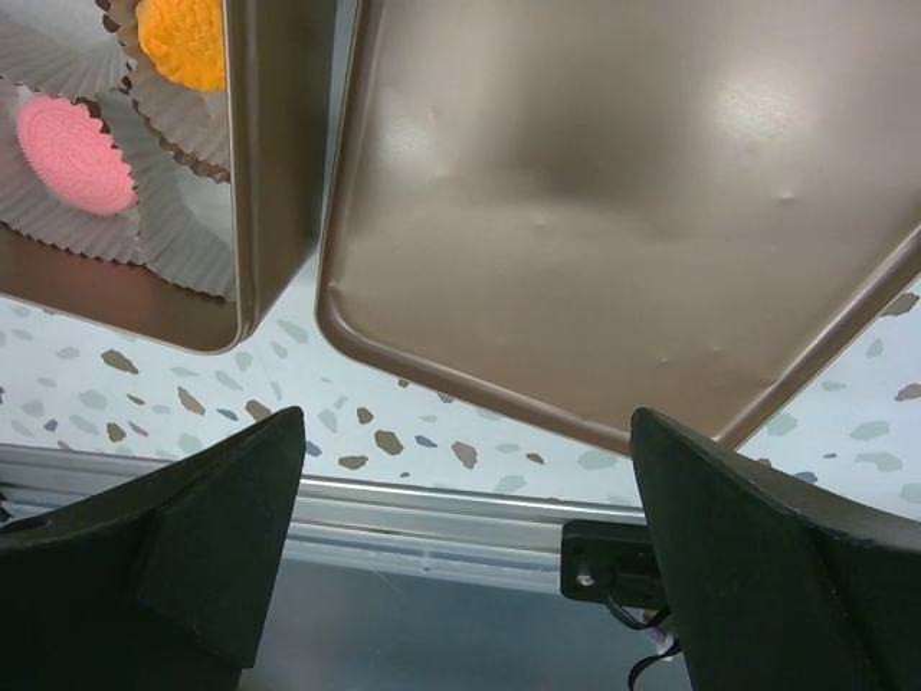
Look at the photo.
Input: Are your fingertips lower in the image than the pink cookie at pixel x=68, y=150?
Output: Yes.
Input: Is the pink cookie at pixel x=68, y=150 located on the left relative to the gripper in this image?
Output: Yes.
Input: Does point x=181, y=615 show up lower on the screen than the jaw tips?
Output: Yes.
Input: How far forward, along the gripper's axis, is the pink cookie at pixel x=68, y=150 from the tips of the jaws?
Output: Approximately 10.7 centimeters.
